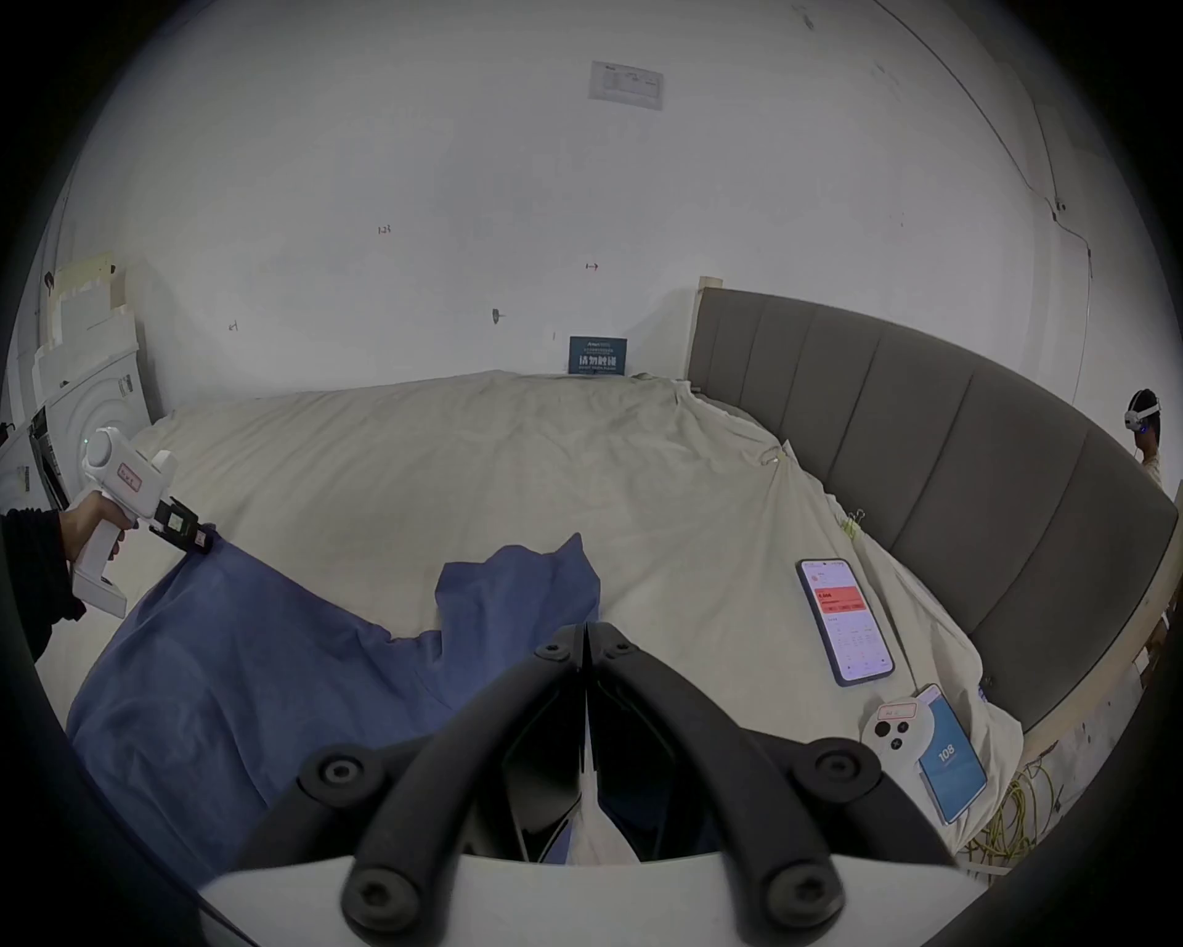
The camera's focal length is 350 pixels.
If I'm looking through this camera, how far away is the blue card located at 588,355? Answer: about 40.5 inches
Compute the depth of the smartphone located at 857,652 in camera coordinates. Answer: about 10.0 inches
